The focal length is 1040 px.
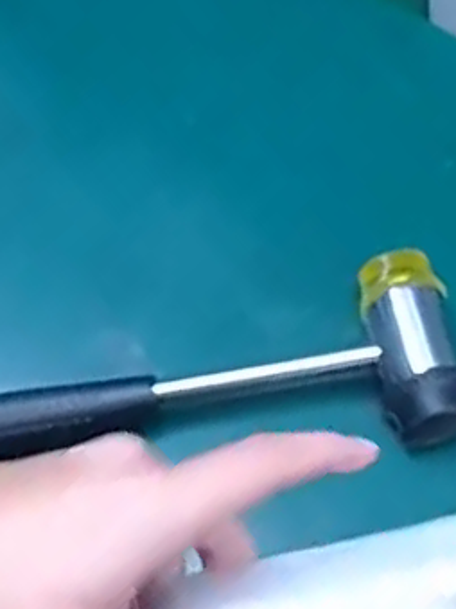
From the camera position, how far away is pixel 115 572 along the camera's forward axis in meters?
0.27

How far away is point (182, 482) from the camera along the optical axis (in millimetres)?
276

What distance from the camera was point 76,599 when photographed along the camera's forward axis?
10.39 inches

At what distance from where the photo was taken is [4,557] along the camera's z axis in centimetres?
26.8

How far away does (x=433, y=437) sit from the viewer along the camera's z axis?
1.334 ft

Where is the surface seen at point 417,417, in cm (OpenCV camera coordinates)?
(7.3, 4.4, 39.5)

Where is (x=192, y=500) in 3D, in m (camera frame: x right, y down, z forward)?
(-0.009, 0.052, 0.275)

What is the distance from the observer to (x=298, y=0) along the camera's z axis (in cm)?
56.1

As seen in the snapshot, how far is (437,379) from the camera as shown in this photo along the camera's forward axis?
395mm

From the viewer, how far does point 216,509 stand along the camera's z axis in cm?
27.7

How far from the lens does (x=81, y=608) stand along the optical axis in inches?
10.40
